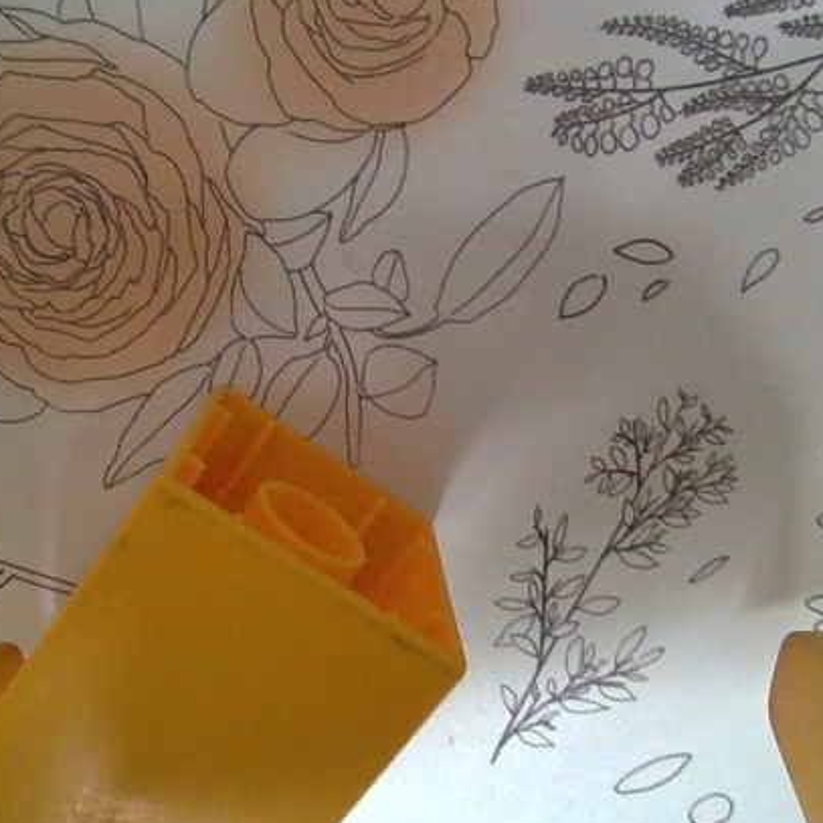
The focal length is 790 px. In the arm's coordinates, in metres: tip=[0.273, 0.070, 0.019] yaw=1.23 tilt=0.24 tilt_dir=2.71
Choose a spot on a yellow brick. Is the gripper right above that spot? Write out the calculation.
Yellow brick: at (209, 672)
Going straight down, the gripper lands at: (403, 640)
Error right in the image ≈ -0.017 m
Error up in the image ≈ 0.016 m (measured parallel to the ground, though from here the point appears below the landing spot)
Image right, in the arm's axes = (cos(yaw), sin(yaw)) = (cos(1.23), sin(1.23)) = (0.334, 0.942)
Image up, in the arm's axes = (-sin(yaw), cos(yaw)) = (-0.942, 0.334)
Move = error right × image right + error up × image up = -0.017 × (0.334, 0.942) + 0.016 × (-0.942, 0.334) = (-0.021, -0.011) m
New position = tip + move = (0.273, 0.070) + (-0.021, -0.011) = (0.252, 0.059) m
Distance to move = √((-0.021)² + (-0.011)²) = 0.024 m
Lined up (within 0.02 m)? 0.024 ≥ 0.02, so no
